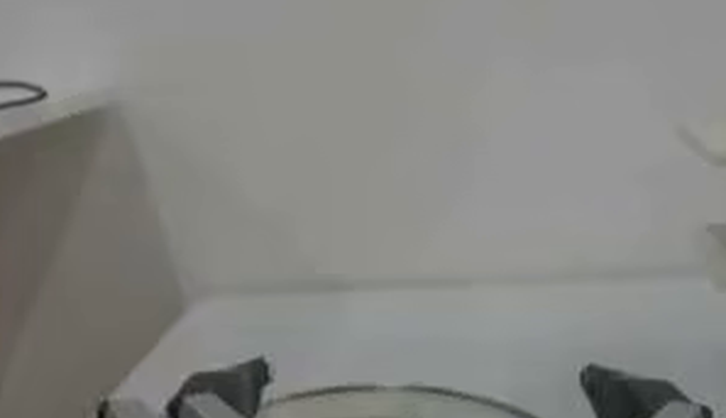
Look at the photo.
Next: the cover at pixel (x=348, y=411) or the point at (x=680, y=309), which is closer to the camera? cover at pixel (x=348, y=411)
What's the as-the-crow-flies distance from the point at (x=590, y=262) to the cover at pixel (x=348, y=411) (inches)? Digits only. 11.7
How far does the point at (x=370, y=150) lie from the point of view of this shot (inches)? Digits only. 29.3
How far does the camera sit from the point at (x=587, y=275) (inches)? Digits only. 28.6
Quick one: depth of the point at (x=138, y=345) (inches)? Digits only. 33.0
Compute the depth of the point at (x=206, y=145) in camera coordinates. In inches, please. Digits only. 30.3
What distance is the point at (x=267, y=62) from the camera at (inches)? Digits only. 29.1
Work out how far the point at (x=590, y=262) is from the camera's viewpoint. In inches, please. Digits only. 28.9
